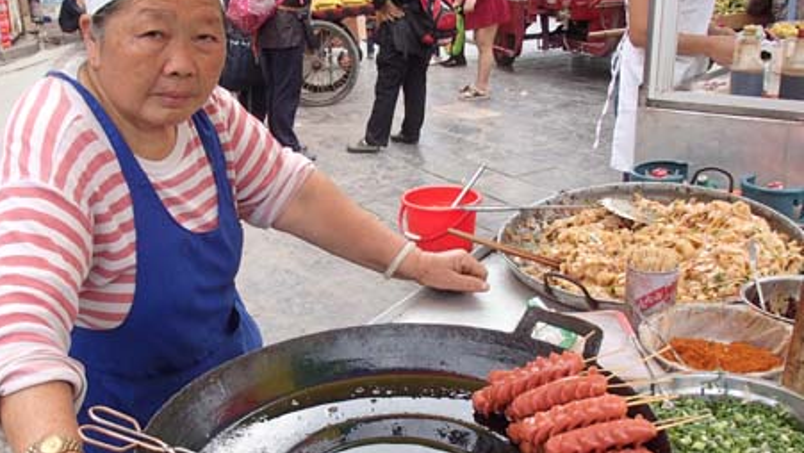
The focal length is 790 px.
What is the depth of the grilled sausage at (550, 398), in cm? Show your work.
Edge pixels: (506, 410), (607, 378)
Actual size: about 20.5 cm
Apparent size = sqrt((607 - 506)^2 + (410 - 378)^2) = 106 px
Distance = focal length * actual size / apparent size = 790 * 20.5 / 106 = 152.8 cm
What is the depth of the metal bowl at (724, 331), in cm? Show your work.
Edge pixels: (638, 333), (788, 342)
Actual size: about 38.0 cm
Apparent size = sqrt((788 - 638)^2 + (342 - 333)^2) = 150 px
Distance = focal length * actual size / apparent size = 790 * 38.0 / 150 = 200.1 cm
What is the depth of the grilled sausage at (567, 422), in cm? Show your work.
Edge pixels: (510, 439), (626, 399)
Actual size: about 22.7 cm
Apparent size = sqrt((626 - 510)^2 + (439 - 399)^2) = 123 px
Distance = focal length * actual size / apparent size = 790 * 22.7 / 123 = 145.8 cm
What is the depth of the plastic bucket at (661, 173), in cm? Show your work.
Edge pixels: (626, 174), (688, 177)
Actual size: about 24.7 cm
Apparent size = sqrt((688 - 626)^2 + (177 - 174)^2) = 62 px
Distance = focal length * actual size / apparent size = 790 * 24.7 / 62 = 314.7 cm
